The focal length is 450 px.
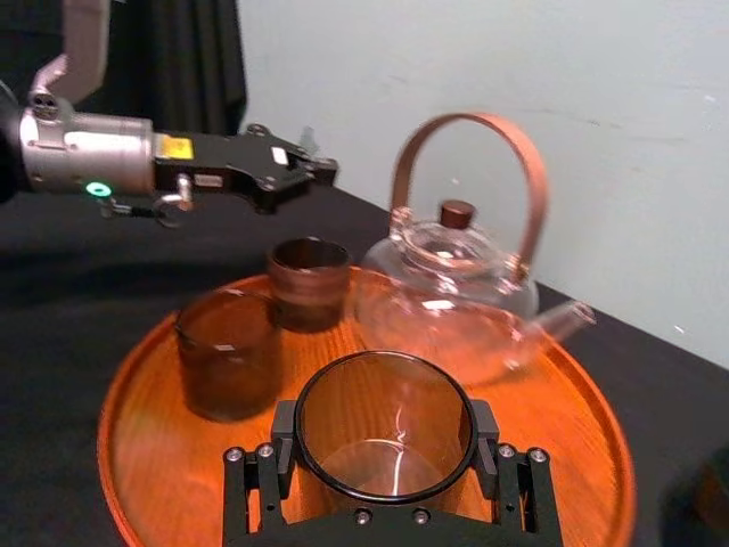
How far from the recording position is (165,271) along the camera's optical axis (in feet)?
1.511

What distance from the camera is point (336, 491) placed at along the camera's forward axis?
15.4cm

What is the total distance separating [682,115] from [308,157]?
1.076 ft

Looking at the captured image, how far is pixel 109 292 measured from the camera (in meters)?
0.417

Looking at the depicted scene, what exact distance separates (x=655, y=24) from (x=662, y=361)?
0.296 metres

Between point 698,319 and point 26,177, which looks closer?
point 26,177

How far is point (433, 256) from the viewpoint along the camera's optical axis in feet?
1.058

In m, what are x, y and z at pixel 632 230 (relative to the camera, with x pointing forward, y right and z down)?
(0.440, 0.263, -0.049)

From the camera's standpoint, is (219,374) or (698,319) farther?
(698,319)

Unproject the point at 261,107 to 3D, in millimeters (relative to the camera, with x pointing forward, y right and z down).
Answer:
(930, -220, -360)

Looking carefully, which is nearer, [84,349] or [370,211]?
[84,349]

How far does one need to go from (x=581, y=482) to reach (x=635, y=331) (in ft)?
0.753

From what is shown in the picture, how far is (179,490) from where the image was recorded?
24.0 cm

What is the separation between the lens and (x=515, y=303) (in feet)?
1.033

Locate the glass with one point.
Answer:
(385,416)

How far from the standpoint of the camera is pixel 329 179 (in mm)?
393

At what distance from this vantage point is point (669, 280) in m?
0.426

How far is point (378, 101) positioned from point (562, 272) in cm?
36.7
